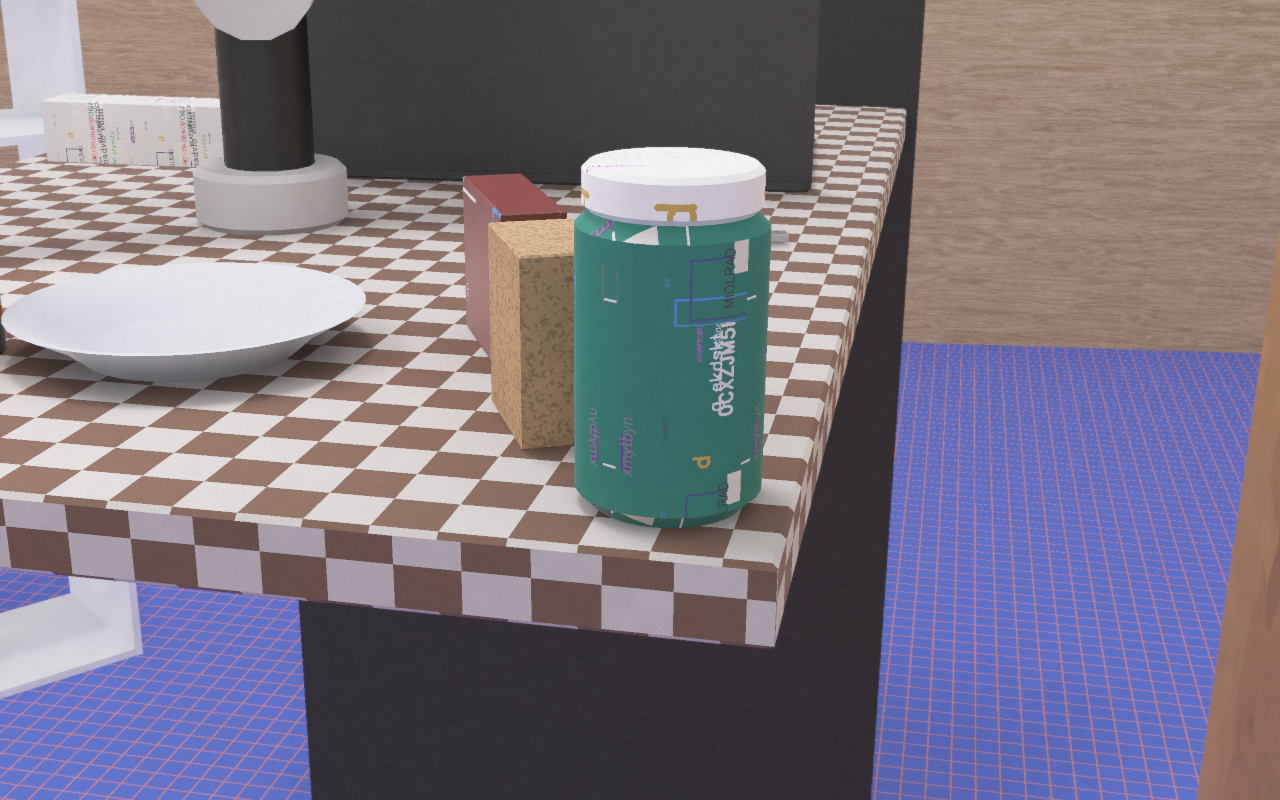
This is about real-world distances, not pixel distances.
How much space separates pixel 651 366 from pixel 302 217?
1.568 feet

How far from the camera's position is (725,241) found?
48.1cm

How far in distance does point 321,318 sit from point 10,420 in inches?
5.85

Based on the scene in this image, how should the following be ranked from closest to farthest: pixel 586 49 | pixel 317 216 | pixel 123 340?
pixel 123 340 < pixel 317 216 < pixel 586 49

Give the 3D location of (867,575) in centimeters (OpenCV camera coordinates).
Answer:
(23.2, 17.9, 158.8)

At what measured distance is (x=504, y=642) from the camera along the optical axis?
169.8 cm

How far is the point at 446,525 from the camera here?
0.514m

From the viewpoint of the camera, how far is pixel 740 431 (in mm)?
506

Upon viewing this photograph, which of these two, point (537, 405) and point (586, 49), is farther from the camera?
point (586, 49)

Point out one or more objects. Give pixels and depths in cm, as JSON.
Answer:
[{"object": "plate", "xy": [184, 318], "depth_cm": 73.0}, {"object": "box", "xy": [132, 130], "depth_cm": 111.0}]

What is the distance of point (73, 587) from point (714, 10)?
1.888 metres

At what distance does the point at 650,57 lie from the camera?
101.0 centimetres

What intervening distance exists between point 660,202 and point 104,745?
187.6 centimetres

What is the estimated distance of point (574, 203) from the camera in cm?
101.0

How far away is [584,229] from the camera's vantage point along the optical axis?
49.3 centimetres

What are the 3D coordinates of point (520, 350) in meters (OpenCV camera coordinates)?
(-0.043, -0.018, 0.567)

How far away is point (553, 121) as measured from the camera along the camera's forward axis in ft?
3.421
